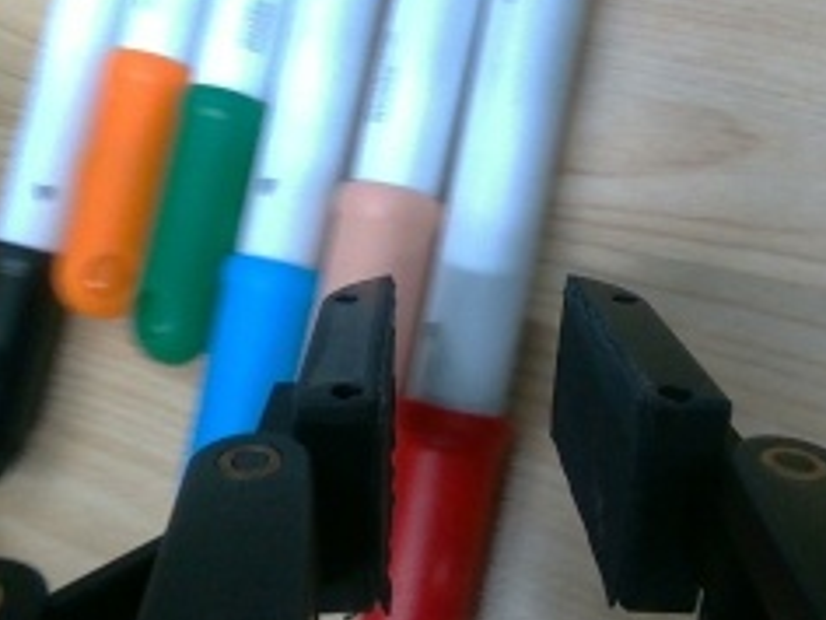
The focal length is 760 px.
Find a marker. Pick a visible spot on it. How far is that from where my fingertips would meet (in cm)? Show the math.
Where the fingertips would meet: pixel (461, 355), depth ≈ 11.2 cm
Marker: pixel (449, 411), depth ≈ 11.0 cm
Ahead = object depth - fingertip depth = 11.0 - 11.2 = -0.2 cm
Right of the fingertips ≈ -0.2 cm
Down from the fingertips ≈ 0.8 cm
Straight-line distance = sqrt(ahead^2 + right^2 + down^2) = sqrt((-0.2)^2 + (-0.2)^2 + 0.8^2) = 0.8 cm
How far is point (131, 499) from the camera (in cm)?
14.3
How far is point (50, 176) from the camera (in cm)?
13.8
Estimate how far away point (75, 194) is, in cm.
13.6
